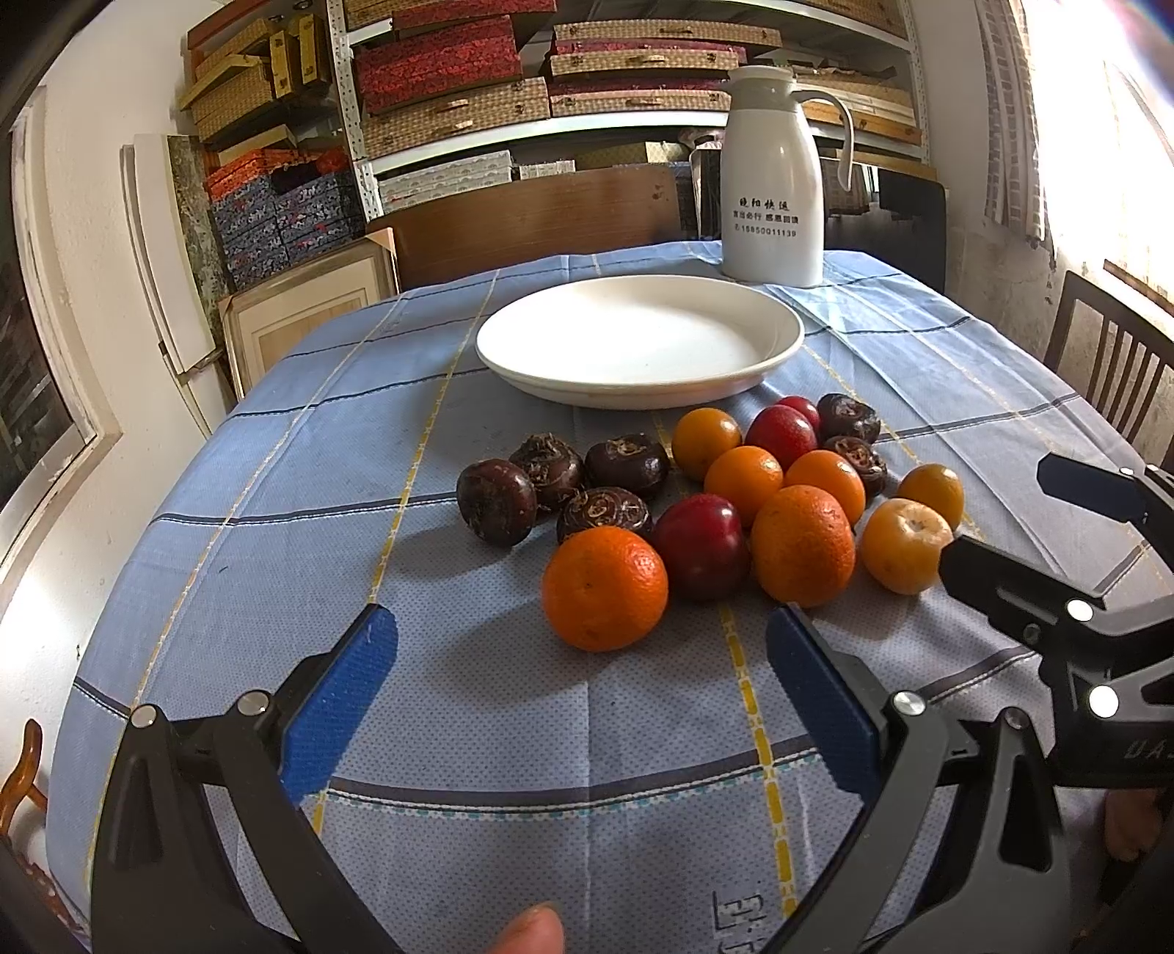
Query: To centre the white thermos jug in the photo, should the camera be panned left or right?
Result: right
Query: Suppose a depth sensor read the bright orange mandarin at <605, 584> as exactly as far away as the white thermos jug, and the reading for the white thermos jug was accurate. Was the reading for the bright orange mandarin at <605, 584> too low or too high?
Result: too high
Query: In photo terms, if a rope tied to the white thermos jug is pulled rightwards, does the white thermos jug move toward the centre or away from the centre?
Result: away from the centre
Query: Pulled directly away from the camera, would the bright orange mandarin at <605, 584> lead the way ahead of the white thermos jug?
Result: no
